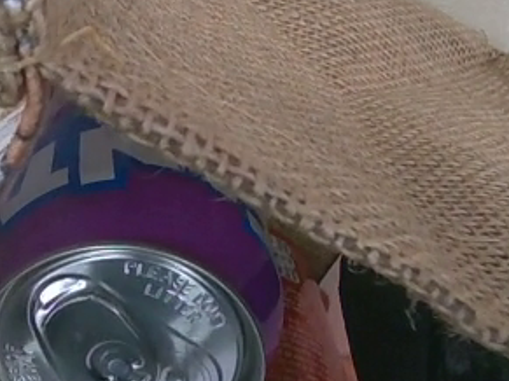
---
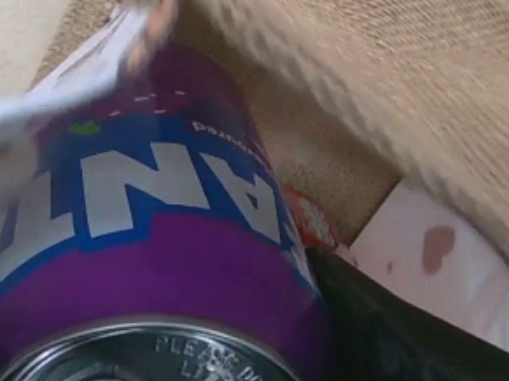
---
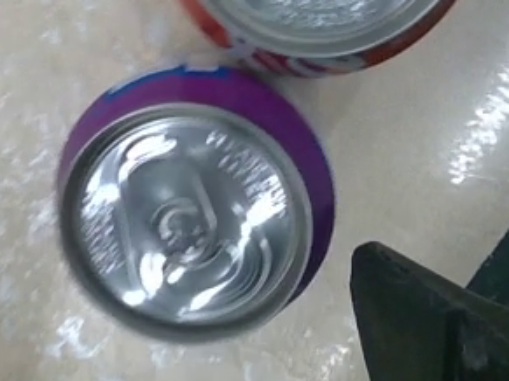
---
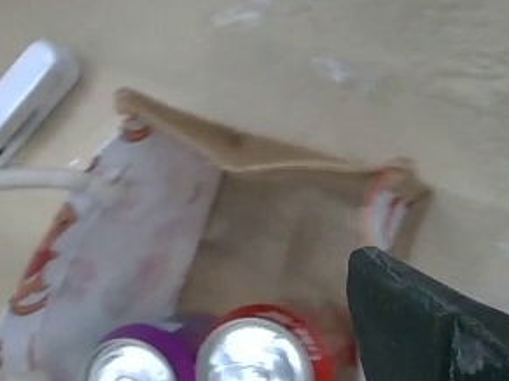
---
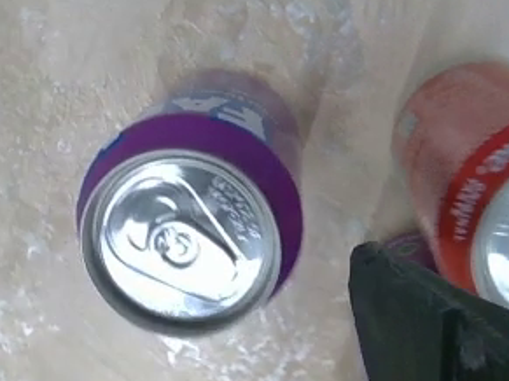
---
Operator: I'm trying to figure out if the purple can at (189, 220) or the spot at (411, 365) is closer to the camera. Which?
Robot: The spot at (411, 365), by the look of it.
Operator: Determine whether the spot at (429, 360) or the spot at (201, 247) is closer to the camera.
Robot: The spot at (429, 360) is nearer the lens.
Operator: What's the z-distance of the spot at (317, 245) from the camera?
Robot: I'd estimate 30.1cm.
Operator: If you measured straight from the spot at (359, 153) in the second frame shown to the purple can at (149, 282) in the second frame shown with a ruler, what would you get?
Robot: Looks like 16.2cm.
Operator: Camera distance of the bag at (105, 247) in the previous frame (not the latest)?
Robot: 35.8cm, roughly.
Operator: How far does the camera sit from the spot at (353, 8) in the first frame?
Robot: I'd say 18.8cm.
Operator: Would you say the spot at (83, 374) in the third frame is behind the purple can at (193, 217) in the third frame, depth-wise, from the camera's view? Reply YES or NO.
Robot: YES
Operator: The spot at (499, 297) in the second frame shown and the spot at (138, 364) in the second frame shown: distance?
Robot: roughly 11.7cm
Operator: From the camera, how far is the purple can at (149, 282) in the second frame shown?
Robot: It's 9.4cm away.
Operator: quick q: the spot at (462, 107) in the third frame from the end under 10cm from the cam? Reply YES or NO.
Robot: NO
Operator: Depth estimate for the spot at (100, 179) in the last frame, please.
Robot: 18.4cm, roughly.
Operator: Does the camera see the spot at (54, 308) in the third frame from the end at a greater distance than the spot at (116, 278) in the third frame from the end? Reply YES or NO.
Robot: YES
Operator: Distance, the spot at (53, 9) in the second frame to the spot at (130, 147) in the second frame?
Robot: Around 10.8cm, point to point.
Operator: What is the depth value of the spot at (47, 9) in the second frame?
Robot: Roughly 20.8cm from the viewpoint.
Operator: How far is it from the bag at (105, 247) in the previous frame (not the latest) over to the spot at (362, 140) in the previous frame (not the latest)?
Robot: The distance is about 17.5cm.
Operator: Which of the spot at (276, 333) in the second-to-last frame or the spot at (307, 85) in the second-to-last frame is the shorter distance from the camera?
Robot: The closer one is the spot at (276, 333) in the second-to-last frame.
